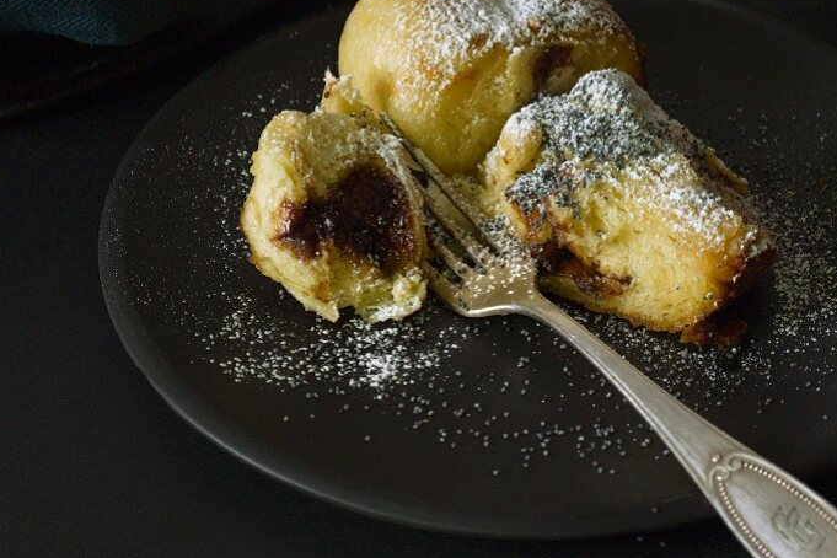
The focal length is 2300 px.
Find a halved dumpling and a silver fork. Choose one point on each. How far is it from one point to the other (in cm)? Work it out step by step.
Halved dumpling: at (627, 205), depth ≈ 53.4 cm
Silver fork: at (697, 441), depth ≈ 48.5 cm
Difference across the image ≈ 4.6 cm
Depth difference = 53.4 − 48.5 = 4.9 cm
Distance = √(difference across the image² + depth difference²) = √(4.6² + 4.9²) = 6.7 cm
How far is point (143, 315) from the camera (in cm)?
52.7
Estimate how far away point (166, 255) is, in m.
0.549
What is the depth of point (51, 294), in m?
0.574
